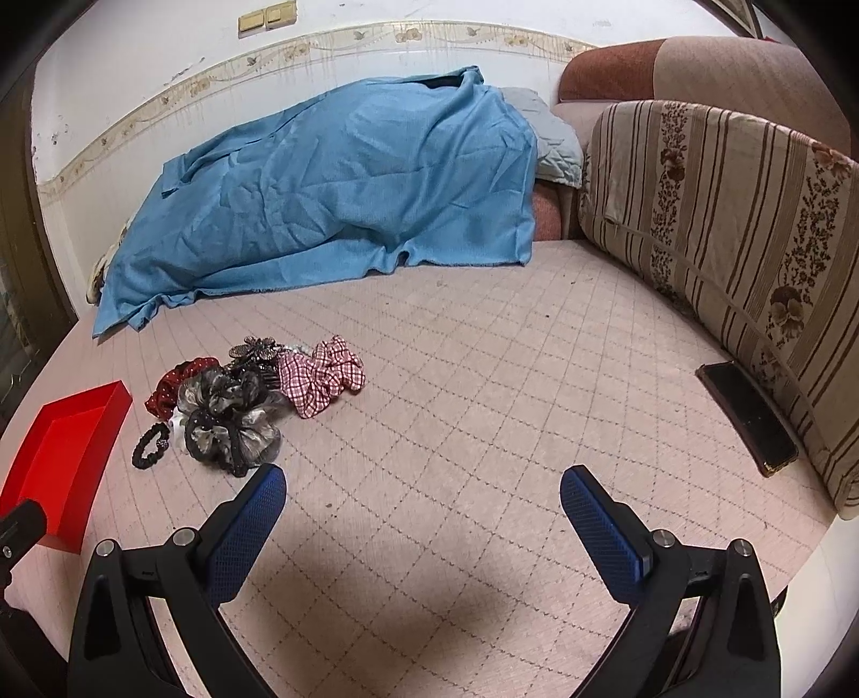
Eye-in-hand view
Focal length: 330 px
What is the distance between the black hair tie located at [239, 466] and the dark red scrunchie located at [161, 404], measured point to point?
Close to 12.4 centimetres.
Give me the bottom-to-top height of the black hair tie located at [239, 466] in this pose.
Its top is 5.2 centimetres up.
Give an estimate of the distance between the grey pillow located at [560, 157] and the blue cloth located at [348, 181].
Estimated: 40.7 centimetres.
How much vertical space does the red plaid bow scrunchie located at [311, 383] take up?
It's 3.5 centimetres tall.
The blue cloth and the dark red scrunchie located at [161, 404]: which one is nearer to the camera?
I'd say the dark red scrunchie.
